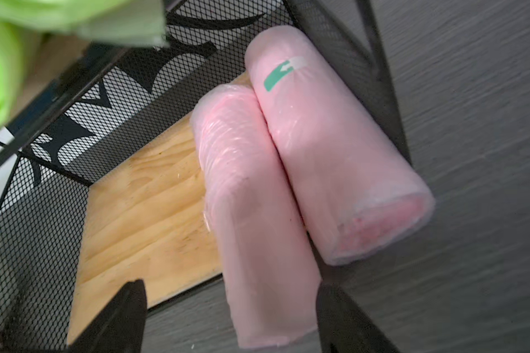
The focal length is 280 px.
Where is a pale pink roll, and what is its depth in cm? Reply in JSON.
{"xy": [271, 274], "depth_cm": 12.2}
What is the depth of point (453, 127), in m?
0.159
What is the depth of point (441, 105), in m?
0.169
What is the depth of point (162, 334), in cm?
20.2
